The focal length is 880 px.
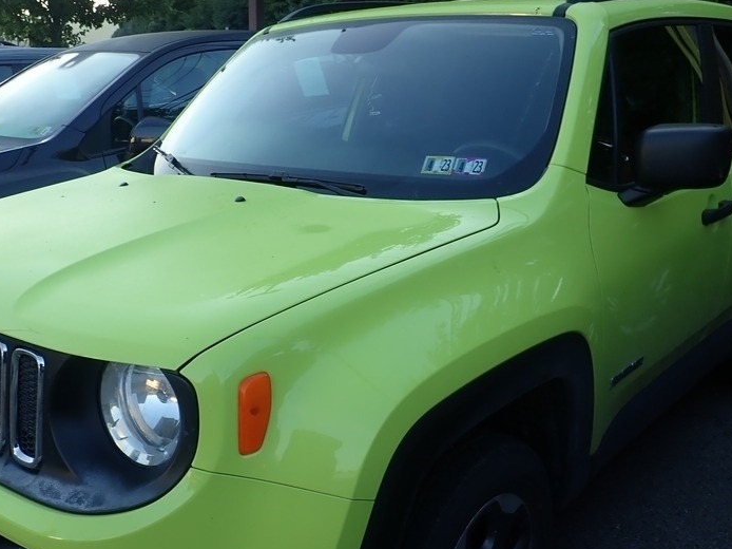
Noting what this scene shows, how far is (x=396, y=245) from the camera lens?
6.92ft

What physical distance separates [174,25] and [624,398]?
3803cm

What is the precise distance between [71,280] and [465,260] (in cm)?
91

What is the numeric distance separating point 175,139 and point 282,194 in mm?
901

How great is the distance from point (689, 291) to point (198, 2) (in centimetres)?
3799

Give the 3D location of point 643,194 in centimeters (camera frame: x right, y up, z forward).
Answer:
(83, 24, 271)

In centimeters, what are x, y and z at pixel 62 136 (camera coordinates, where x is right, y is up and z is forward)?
(-170, 77, 490)

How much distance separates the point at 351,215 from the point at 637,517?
1.81 meters

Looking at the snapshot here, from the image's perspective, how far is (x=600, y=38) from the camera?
2780mm

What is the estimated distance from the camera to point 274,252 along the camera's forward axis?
206cm

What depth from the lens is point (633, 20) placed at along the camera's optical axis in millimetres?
2989

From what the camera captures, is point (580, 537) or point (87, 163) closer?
point (580, 537)

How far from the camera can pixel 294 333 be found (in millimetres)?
1701

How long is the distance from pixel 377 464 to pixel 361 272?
0.44 m

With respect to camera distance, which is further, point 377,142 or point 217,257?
point 377,142

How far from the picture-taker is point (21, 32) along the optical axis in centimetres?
2823

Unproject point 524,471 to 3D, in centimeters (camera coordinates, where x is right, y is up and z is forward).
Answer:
(40, -50, 223)

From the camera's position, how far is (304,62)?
3.30 meters

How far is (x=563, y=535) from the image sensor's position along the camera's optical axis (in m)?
3.22

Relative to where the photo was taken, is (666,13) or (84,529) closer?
(84,529)

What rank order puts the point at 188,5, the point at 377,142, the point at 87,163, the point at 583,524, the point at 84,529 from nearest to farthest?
the point at 84,529 → the point at 377,142 → the point at 583,524 → the point at 87,163 → the point at 188,5

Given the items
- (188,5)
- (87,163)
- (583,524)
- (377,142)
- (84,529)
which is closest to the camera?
(84,529)

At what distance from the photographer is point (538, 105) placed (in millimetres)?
2656
